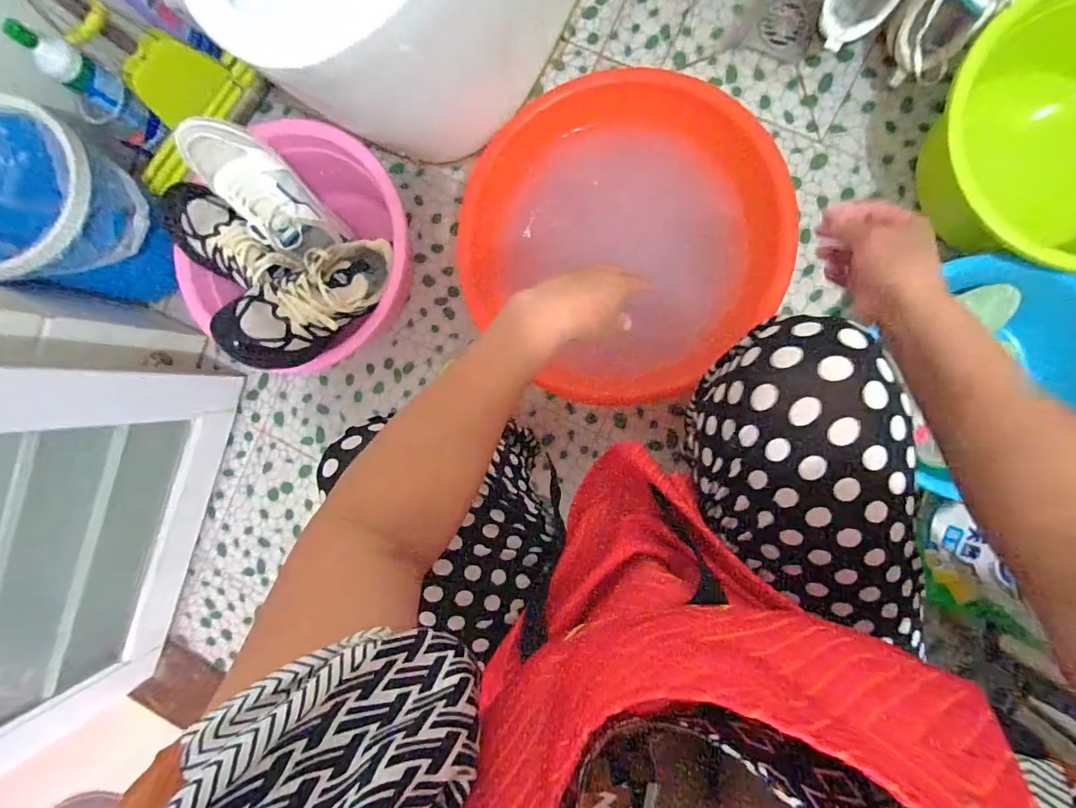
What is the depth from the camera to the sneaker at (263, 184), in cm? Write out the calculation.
Opposite edges: (190, 118), (317, 247)
Real size parallel to the image plane ≈ 29.0 cm
Size in the image = √((317 − 190)² + (247 − 118)²) = 181 px
Focal length ≈ 460 px
Distance = focal length × real size / size in the image = 460 × 29.0 / 181 = 73.7 cm
